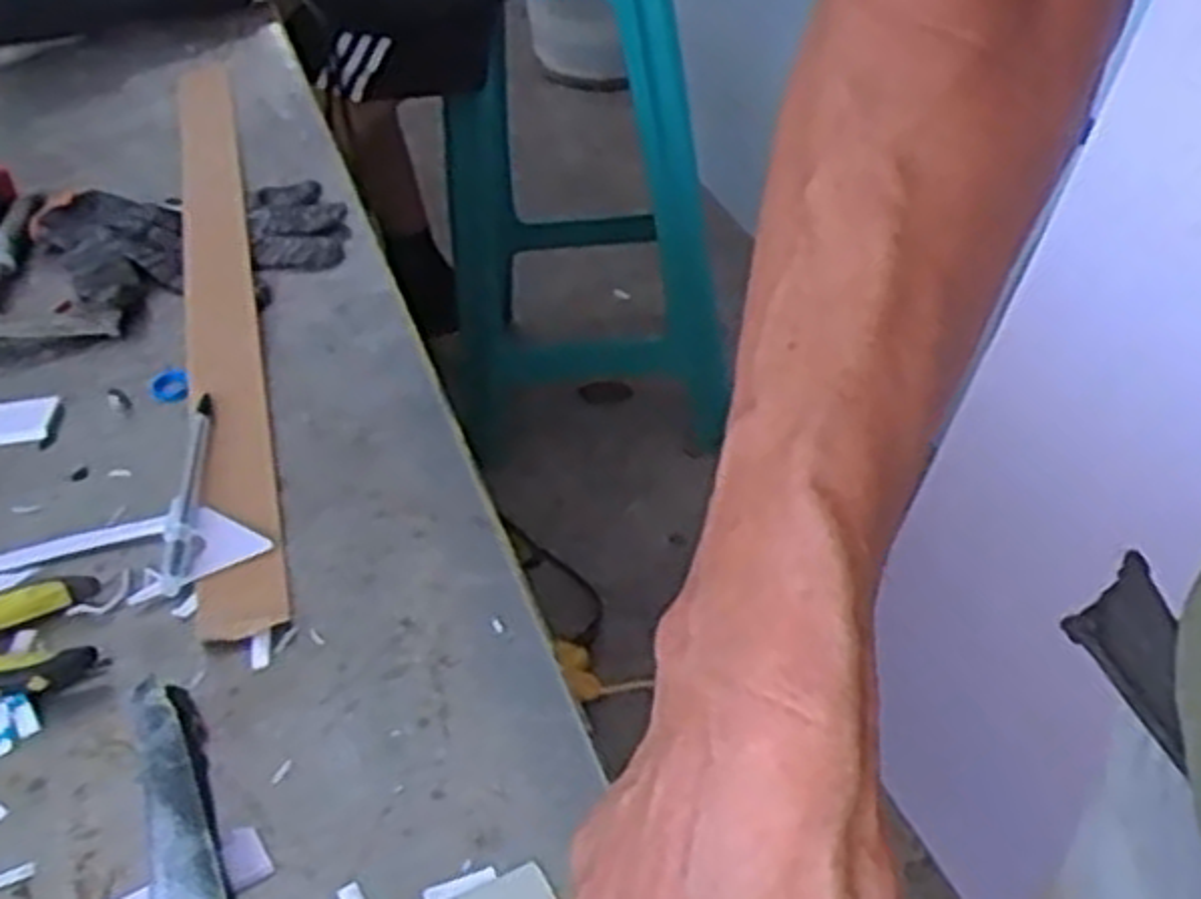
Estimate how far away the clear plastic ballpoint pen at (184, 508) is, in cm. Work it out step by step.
Edge pixels: (199, 397), (174, 596)
Real span across the view ≈ 9.5 cm
Apparent span = sqrt((199 - 174)^2 + (596 - 397)^2) = 201 px
Focal length ≈ 1290 px
Depth = focal length * real span / apparent span = 1290 * 9.5 / 201 = 61.0 cm
